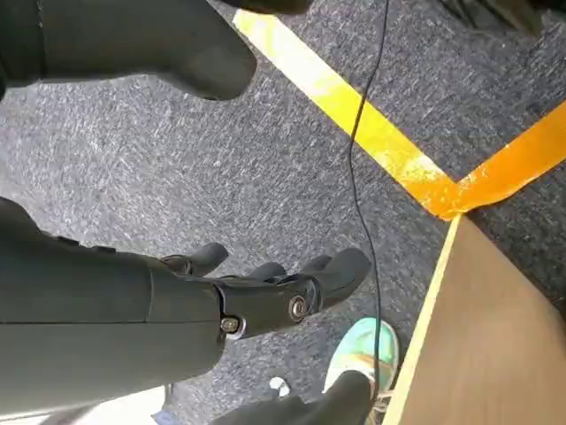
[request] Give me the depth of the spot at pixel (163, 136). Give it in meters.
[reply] 0.857 meters.
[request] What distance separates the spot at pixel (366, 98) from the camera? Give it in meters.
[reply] 0.628 meters.
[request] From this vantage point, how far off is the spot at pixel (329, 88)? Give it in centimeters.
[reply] 65.0 centimeters.
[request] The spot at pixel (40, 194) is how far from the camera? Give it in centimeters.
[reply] 117.7 centimeters.
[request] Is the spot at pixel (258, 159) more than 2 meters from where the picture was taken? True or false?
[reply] False.
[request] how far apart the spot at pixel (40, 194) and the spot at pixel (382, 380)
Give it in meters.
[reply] 1.130 meters.
